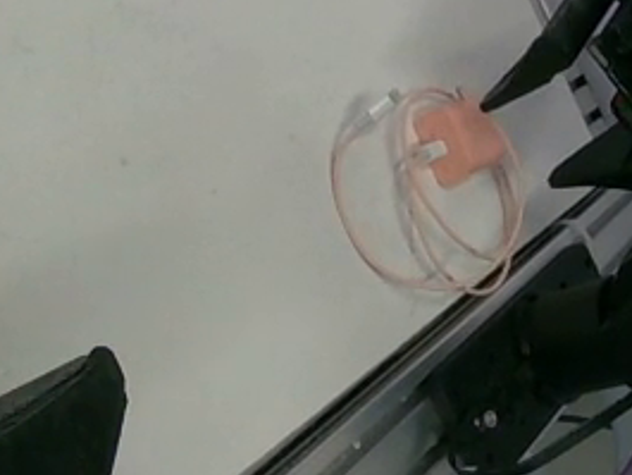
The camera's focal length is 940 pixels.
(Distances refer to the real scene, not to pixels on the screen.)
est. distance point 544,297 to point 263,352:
190 millimeters
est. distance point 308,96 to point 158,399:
187 millimeters
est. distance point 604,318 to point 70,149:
274 millimeters
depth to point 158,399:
378 millimeters
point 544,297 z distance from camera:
529 millimeters
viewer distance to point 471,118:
547 millimeters
